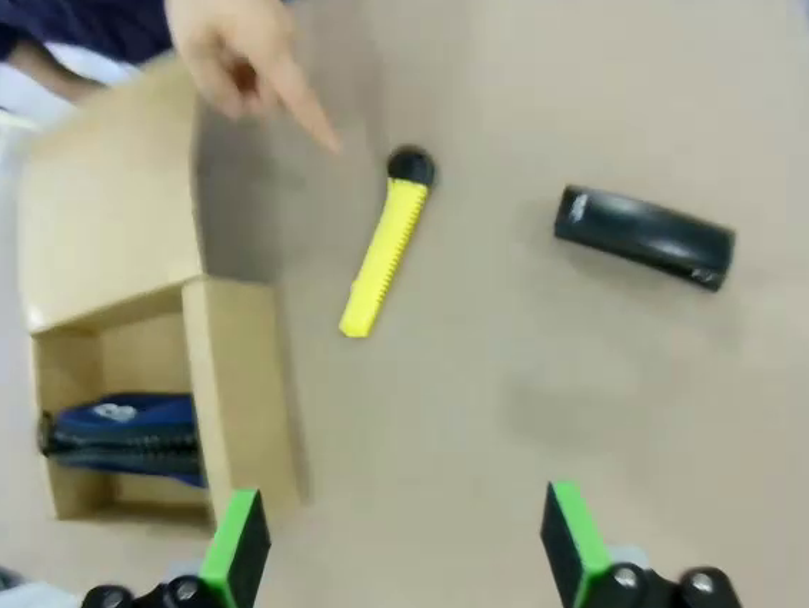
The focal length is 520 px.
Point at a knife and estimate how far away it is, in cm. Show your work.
Location: (385, 259)
Edge pixels: (361, 338), (418, 147)
Size in the image = √((418 - 361)² + (338 - 147)²) = 199 px
Physical size ≈ 14.4 cm
Depth = focal length · physical size / size in the image = 520 · 14.4 / 199 = 37.6 cm
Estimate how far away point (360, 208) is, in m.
0.385
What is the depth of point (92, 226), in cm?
37.5
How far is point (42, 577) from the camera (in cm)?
55.1
